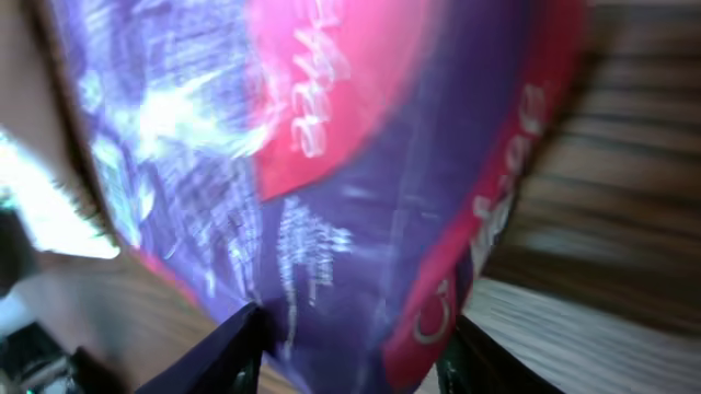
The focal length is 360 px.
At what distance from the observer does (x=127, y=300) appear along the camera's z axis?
0.30 metres

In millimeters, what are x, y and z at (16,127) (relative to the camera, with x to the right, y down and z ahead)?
(-207, -42, 221)

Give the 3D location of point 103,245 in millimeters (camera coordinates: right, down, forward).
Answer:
(-189, 39, 273)

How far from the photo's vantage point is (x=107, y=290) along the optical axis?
32.5 centimetres

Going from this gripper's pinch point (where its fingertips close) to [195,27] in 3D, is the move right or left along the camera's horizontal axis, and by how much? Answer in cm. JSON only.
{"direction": "left", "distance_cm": 6.2}

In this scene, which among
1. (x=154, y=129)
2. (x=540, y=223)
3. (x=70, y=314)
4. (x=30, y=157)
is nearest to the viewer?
(x=540, y=223)

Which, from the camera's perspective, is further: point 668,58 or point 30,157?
point 30,157

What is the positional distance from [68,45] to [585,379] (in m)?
0.30

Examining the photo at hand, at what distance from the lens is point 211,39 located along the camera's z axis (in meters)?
0.14

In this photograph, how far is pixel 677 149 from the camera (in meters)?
0.07

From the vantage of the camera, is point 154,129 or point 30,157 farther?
point 30,157

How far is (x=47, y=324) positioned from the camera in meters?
0.56

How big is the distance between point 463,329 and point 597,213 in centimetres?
4.3

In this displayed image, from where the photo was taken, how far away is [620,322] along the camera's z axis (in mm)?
88

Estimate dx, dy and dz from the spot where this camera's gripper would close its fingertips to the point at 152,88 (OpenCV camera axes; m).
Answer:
(-0.095, -0.087, 0.079)

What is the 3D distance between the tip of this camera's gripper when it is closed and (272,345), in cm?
2.0

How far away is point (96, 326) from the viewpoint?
15.28 inches

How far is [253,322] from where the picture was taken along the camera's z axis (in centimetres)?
8.9

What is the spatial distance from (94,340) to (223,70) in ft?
1.41

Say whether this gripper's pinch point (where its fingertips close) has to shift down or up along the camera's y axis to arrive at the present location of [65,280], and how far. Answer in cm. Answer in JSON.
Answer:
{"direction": "down", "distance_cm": 6.5}

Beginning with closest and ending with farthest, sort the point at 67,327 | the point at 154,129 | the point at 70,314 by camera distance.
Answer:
the point at 154,129, the point at 70,314, the point at 67,327

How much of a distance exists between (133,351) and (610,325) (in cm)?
38.5

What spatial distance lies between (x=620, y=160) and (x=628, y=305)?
0.120ft

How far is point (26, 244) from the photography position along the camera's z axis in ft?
1.54

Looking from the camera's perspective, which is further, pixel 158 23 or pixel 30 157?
pixel 30 157

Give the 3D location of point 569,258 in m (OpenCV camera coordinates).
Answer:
(0.057, 0.016, 0.091)

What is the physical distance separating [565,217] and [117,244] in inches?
11.82
